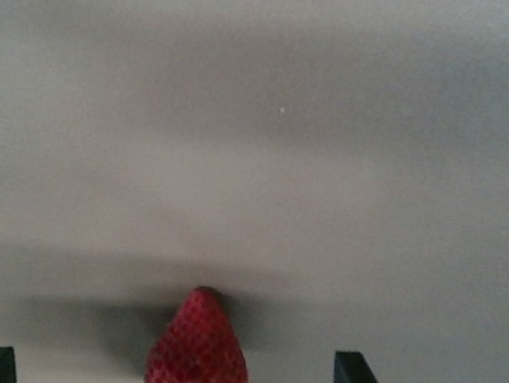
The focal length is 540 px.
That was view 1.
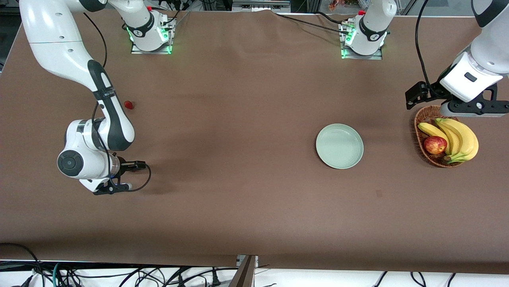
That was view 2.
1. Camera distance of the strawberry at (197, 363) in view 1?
15.6 cm
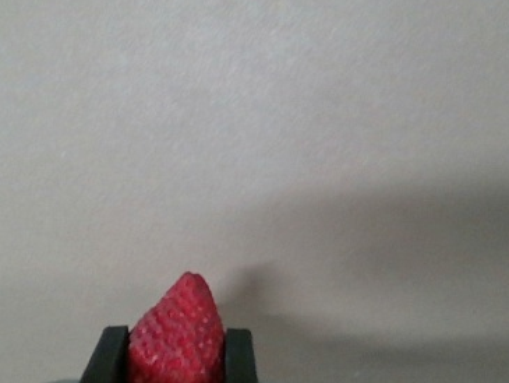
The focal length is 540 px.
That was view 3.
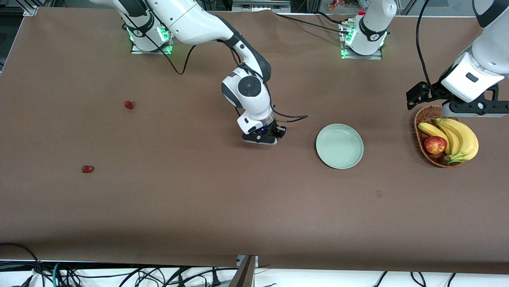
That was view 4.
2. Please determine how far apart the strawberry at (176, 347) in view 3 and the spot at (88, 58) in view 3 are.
11.2 cm
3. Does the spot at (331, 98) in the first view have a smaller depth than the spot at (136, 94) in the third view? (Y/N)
Y
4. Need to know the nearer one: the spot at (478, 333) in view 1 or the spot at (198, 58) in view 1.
the spot at (198, 58) in view 1
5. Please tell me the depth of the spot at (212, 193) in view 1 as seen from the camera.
15.9 cm
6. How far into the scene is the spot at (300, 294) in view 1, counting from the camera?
17.4 cm
